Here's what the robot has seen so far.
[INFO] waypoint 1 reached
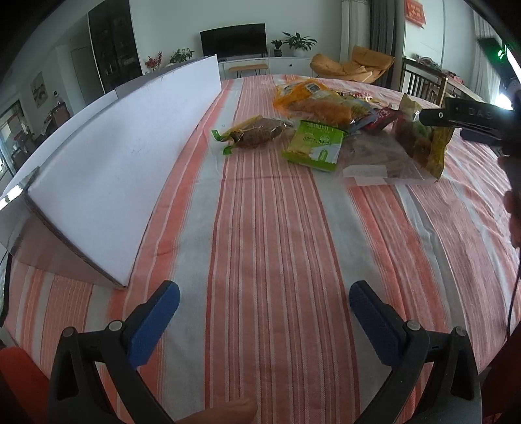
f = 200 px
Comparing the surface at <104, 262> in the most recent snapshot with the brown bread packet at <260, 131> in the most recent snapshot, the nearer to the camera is the surface at <104, 262> in the most recent snapshot.
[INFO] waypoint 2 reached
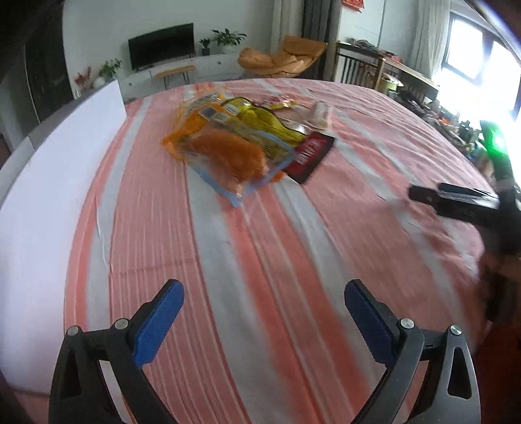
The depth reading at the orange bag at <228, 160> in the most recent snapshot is 18.9 centimeters.
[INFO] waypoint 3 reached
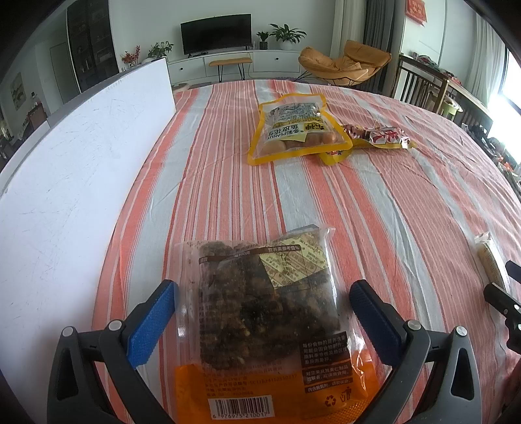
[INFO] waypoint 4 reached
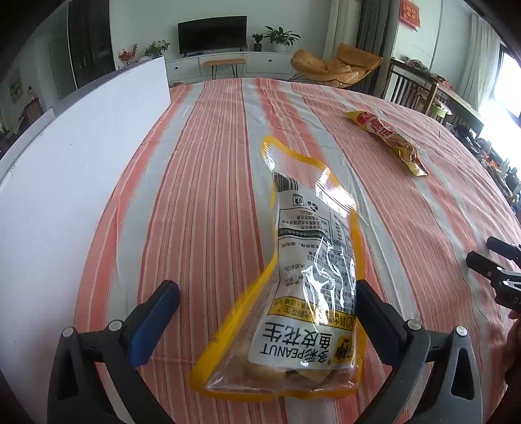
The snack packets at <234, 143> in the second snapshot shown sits 19.1 centimeters from the camera.
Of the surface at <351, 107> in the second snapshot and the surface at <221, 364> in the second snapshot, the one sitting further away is the surface at <351, 107> in the second snapshot.
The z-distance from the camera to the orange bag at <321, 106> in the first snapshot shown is 22.9 centimeters.
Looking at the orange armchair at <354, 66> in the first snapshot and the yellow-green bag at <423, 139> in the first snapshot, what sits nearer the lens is the yellow-green bag.
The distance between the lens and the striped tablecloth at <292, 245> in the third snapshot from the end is 15.0 centimeters.
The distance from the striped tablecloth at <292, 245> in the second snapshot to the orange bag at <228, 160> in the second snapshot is 10.5 centimeters.
